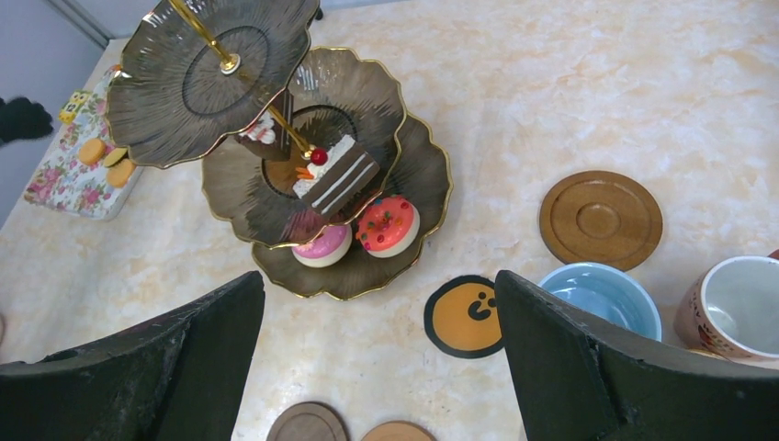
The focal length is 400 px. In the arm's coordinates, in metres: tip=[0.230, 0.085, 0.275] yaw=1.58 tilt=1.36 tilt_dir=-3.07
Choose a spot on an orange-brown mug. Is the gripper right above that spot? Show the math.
Orange-brown mug: at (736, 308)
Spot straight below the gripper: (460, 369)
Error right in the picture ≈ 0.228 m
Error up in the picture ≈ 0.035 m
Picture right, in the arm's axes = (cos(yaw), sin(yaw)) = (cos(1.58), sin(1.58)) = (-0.009, 1.000)
Picture up, in the arm's axes = (-sin(yaw), cos(yaw)) = (-1.000, -0.009)
Move = error right × picture right + error up × picture up = 0.228 × (-0.009, 1.000) + 0.035 × (-1.000, -0.009) = (-0.037, 0.228) m
New position = tip + move = (0.230, 0.085) + (-0.037, 0.228) = (0.193, 0.313) m
Distance to move = √((-0.037)² + 0.228²) = 0.231 m
Lined up (within 0.02 m)? 0.231 ≥ 0.02, so no
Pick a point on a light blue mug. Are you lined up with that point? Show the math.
Light blue mug: at (602, 294)
Spot straight below the gripper: (460, 369)
Error right in the picture ≈ 0.130 m
Error up in the picture ≈ 0.052 m
Picture right, in the arm's axes = (cos(yaw), sin(yaw)) = (cos(1.58), sin(1.58)) = (-0.009, 1.000)
Picture up, in the arm's axes = (-sin(yaw), cos(yaw)) = (-1.000, -0.009)
Move = error right × picture right + error up × picture up = 0.130 × (-0.009, 1.000) + 0.052 × (-1.000, -0.009) = (-0.053, 0.130) m
New position = tip + move = (0.230, 0.085) + (-0.053, 0.130) = (0.177, 0.215) m
Distance to move = √((-0.053)² + 0.130²) = 0.140 m
Lined up (within 0.02 m)? 0.140 ≥ 0.02, so no
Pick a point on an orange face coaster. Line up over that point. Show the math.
Orange face coaster: at (467, 317)
Spot straight below the gripper: (460, 369)
Error right in the picture ≈ 0.011 m
Error up in the picture ≈ 0.049 m
Picture right, in the arm's axes = (cos(yaw), sin(yaw)) = (cos(1.58), sin(1.58)) = (-0.009, 1.000)
Picture up, in the arm's axes = (-sin(yaw), cos(yaw)) = (-1.000, -0.009)
Move = error right × picture right + error up × picture up = 0.011 × (-0.009, 1.000) + 0.049 × (-1.000, -0.009) = (-0.049, 0.011) m
New position = tip + move = (0.230, 0.085) + (-0.049, 0.011) = (0.181, 0.096) m
Distance to move = √((-0.049)² + 0.011²) = 0.050 m
Lined up already (within 0.02 m)? 0.050 ≥ 0.02, so no
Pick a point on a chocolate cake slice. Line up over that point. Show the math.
Chocolate cake slice: at (335, 175)
Spot straight below the gripper: (460, 369)
Error right in the picture ≈ -0.068 m
Error up in the picture ≈ 0.127 m
Picture right, in the arm's axes = (cos(yaw), sin(yaw)) = (cos(1.58), sin(1.58)) = (-0.009, 1.000)
Picture up, in the arm's axes = (-sin(yaw), cos(yaw)) = (-1.000, -0.009)
Move = error right × picture right + error up × picture up = -0.068 × (-0.009, 1.000) + 0.127 × (-1.000, -0.009) = (-0.126, -0.069) m
New position = tip + move = (0.230, 0.085) + (-0.126, -0.069) = (0.104, 0.016) m
Distance to move = √((-0.126)² + (-0.069)²) = 0.144 m
Lined up already (within 0.02 m)? 0.144 ≥ 0.02, so no
